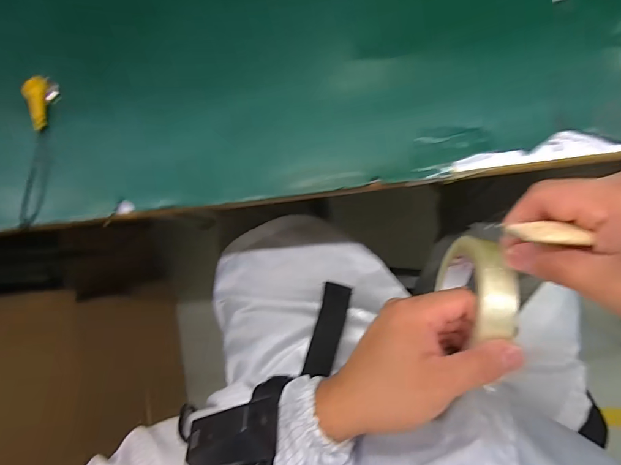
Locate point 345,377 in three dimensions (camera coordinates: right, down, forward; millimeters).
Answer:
(24, 102, 260)

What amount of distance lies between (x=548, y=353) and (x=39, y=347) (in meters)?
1.03

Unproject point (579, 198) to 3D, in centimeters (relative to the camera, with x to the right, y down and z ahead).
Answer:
(14.3, -1.8, 19.7)

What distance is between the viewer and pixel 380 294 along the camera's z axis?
1.485ft

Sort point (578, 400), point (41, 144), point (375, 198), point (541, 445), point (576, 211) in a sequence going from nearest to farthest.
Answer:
point (576, 211) < point (541, 445) < point (41, 144) < point (578, 400) < point (375, 198)

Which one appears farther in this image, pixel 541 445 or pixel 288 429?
pixel 541 445

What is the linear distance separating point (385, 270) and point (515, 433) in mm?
223

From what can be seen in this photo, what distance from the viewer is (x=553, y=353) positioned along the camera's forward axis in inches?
15.85

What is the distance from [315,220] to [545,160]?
26.6 cm

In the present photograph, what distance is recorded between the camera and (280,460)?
0.796ft

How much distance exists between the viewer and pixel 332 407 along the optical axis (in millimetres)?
252

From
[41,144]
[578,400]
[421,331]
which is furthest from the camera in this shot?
[578,400]

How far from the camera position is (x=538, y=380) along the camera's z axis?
0.39 meters

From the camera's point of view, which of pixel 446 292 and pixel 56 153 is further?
pixel 56 153

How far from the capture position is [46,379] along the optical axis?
0.94m

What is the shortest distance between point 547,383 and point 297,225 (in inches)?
12.77

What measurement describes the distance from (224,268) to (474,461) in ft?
1.13

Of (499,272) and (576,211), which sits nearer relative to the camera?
(576,211)

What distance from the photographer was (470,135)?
0.937 ft

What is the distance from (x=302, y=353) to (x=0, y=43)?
0.40 m

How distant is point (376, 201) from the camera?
58.7 centimetres

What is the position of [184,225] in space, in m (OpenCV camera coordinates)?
(-0.333, -0.019, 0.981)

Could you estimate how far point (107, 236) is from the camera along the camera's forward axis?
2.410ft
